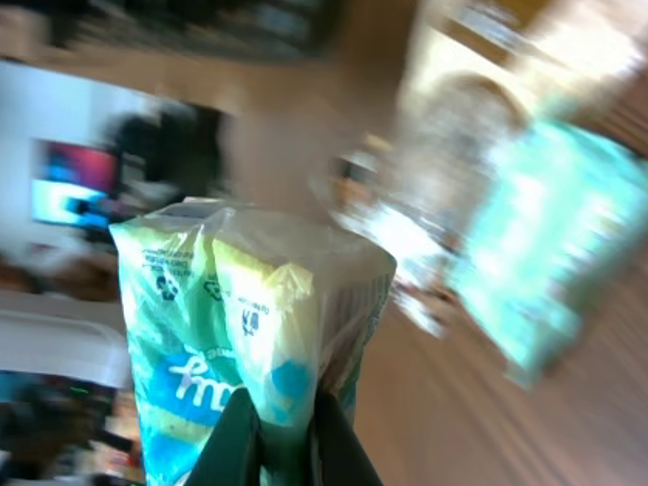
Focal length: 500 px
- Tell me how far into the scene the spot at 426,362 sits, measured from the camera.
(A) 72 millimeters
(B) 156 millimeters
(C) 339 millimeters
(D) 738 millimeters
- (C) 339 millimeters
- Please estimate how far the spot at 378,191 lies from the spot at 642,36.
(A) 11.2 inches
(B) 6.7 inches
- (B) 6.7 inches
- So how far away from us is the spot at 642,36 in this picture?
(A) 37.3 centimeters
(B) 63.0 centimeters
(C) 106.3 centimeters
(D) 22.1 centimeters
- (D) 22.1 centimeters
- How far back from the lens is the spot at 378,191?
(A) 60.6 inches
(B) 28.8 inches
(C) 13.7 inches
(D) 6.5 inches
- (C) 13.7 inches
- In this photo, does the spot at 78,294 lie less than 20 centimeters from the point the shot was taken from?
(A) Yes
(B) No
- (B) No
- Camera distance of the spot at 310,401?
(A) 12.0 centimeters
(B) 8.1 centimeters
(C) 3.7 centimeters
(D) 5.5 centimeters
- (B) 8.1 centimeters
